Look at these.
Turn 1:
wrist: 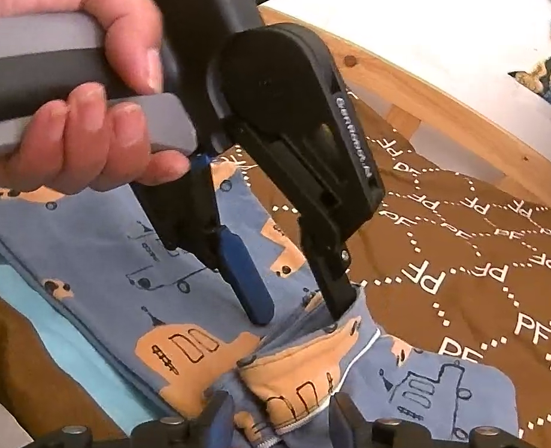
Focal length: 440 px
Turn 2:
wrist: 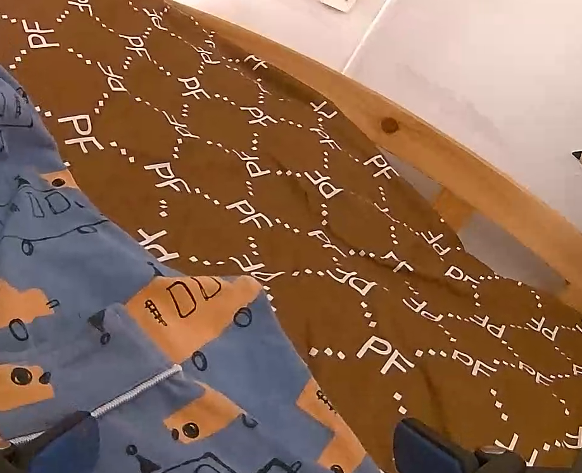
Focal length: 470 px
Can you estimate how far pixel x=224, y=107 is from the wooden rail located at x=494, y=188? 313 millimeters
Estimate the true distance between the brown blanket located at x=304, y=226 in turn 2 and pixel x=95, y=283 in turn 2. 219 millimeters
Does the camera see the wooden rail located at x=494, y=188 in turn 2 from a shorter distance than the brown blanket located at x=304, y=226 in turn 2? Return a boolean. false
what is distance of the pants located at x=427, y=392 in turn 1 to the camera 235 millimeters
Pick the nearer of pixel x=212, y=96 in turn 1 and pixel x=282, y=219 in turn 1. pixel x=212, y=96 in turn 1
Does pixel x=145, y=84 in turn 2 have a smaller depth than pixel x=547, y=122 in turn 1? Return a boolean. true
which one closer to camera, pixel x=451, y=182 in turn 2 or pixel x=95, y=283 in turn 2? pixel x=95, y=283 in turn 2
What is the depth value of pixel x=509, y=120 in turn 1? 623 millimeters
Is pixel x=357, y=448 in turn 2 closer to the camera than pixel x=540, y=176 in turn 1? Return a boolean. true
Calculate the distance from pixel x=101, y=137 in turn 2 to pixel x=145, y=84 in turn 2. 103 millimeters
